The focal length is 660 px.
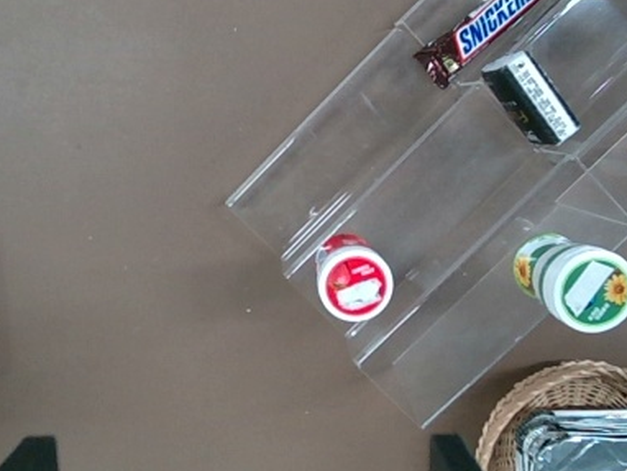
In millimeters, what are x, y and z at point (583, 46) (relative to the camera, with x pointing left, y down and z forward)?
(-245, -172, 601)

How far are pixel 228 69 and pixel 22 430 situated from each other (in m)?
0.414

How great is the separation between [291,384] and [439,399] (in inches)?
5.75

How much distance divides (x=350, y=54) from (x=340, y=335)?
272 mm

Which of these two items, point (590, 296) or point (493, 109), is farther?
point (493, 109)

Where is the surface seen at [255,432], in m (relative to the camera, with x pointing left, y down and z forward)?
(0.059, 0.199, 0.663)

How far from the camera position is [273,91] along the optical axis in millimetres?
603

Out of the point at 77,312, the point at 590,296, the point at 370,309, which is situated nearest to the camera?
the point at 590,296

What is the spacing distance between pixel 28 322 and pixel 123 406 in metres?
0.126

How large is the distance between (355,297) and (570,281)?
0.131 m

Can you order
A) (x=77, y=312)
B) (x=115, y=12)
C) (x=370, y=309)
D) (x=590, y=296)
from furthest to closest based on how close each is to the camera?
(x=77, y=312) → (x=115, y=12) → (x=370, y=309) → (x=590, y=296)

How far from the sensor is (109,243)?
62.4 centimetres

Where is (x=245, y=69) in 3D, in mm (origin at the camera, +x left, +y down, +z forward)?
(63, -154, 599)

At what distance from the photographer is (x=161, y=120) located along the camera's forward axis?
0.604 meters

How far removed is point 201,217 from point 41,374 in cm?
22.7

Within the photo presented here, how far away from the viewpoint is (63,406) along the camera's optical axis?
2.137 feet

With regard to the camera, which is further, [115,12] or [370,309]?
[115,12]

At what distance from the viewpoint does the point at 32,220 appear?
617 millimetres

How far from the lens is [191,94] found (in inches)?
23.65

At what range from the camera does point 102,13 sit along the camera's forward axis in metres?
0.585

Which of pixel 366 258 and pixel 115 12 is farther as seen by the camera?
pixel 115 12

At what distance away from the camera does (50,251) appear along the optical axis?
0.623 metres

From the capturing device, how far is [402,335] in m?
0.629
